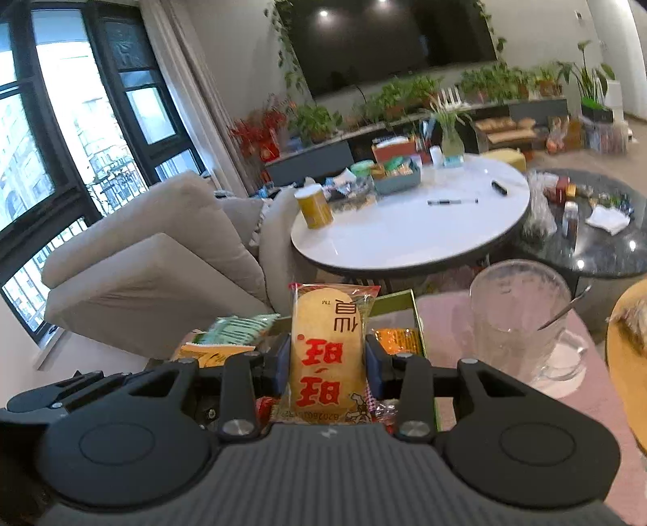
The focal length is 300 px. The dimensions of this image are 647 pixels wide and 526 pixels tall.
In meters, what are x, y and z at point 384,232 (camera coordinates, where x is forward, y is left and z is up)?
(0.742, -0.143, 0.091)

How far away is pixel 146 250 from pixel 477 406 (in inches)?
20.33

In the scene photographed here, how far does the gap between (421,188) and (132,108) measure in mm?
1785

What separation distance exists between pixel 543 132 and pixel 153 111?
2.924 meters

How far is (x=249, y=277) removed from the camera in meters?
0.682

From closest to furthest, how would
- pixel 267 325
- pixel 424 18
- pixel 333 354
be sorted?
pixel 333 354 → pixel 267 325 → pixel 424 18

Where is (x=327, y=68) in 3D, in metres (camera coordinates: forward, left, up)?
(1.925, -0.001, 1.522)

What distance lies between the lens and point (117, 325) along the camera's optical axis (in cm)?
59.4

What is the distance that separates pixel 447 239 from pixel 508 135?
63.70 inches

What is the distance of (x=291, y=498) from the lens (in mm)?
38

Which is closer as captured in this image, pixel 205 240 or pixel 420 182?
pixel 205 240

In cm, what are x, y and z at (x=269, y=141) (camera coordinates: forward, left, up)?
(217.5, 44.9, 100.1)

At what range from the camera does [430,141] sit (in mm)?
1050

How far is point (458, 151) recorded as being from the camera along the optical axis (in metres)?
0.982

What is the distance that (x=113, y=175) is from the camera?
1315 mm

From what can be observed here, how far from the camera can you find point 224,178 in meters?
2.089

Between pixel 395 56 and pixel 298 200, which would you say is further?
pixel 395 56

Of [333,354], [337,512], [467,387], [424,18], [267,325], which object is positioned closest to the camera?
[337,512]

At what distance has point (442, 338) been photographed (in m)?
0.310

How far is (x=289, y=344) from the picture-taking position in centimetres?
12.5

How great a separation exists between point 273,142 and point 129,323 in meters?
1.948

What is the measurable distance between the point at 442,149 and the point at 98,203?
161.5 centimetres

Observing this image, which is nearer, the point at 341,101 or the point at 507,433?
the point at 507,433
